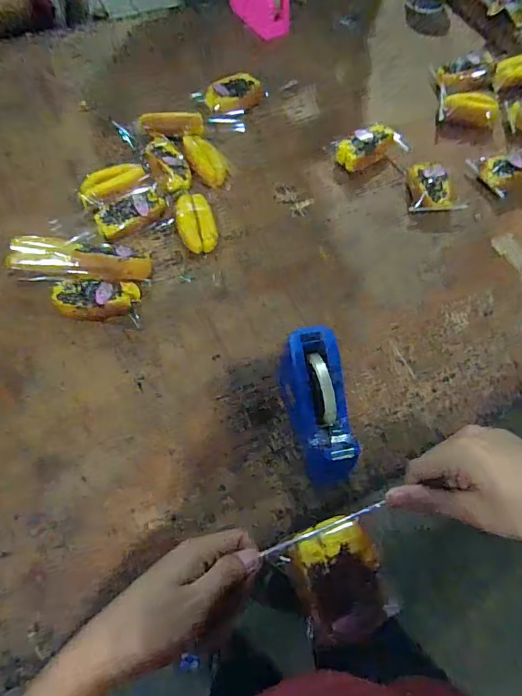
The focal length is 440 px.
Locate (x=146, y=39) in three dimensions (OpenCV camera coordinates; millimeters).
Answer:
(-268, -722, 1030)

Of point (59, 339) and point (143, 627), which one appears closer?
point (143, 627)

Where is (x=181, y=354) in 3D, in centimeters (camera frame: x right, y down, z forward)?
(-12.6, 1.1, 69.5)

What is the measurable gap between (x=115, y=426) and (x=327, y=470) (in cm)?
31.4

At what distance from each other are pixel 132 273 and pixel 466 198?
64.1 centimetres

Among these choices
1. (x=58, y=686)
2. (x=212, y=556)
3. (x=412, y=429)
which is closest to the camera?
(x=58, y=686)

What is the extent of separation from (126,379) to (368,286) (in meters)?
0.432

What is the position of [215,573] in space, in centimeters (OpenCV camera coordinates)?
(-3.3, 16.1, 31.5)

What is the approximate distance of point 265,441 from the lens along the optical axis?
2.137 ft

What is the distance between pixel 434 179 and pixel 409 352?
347mm

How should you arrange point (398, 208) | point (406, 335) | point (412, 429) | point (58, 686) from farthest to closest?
point (398, 208), point (406, 335), point (412, 429), point (58, 686)

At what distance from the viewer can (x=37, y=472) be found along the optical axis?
0.611m

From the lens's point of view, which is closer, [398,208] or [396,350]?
[396,350]

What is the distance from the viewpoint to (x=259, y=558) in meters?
0.337

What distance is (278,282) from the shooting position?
764 mm

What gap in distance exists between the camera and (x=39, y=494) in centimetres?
59.7

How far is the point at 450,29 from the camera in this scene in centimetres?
110.6

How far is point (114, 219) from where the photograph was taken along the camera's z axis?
761mm

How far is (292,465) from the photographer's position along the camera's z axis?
2.083 ft

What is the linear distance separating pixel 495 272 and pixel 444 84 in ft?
1.519

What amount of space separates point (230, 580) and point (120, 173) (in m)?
0.729

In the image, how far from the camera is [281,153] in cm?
89.3

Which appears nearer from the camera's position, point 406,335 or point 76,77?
point 406,335
